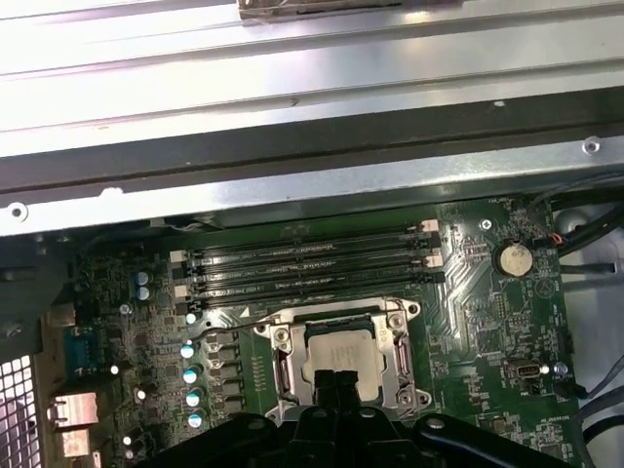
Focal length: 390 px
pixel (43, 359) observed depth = 20.8 cm
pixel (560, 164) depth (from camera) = 9.3 cm
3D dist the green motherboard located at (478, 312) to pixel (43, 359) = 25.2 cm
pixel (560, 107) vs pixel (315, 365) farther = pixel (315, 365)
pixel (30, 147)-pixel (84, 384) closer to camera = pixel (84, 384)
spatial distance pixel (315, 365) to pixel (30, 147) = 24.0 cm
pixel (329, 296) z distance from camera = 23.9 cm
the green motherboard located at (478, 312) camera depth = 24.0 cm
